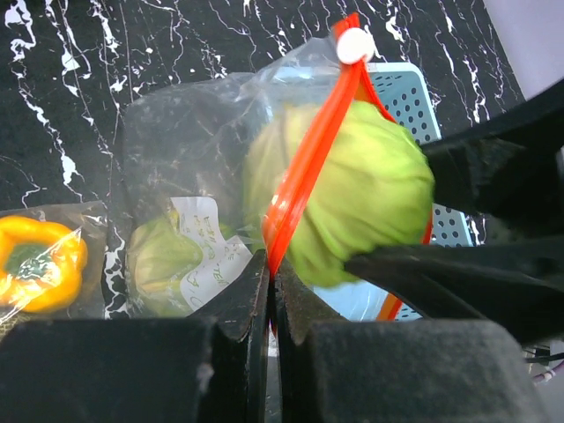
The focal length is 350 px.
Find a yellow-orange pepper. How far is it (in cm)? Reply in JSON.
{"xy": [49, 293], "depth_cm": 24.0}
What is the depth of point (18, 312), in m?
0.23
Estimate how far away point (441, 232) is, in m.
0.44
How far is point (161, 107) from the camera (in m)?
0.37
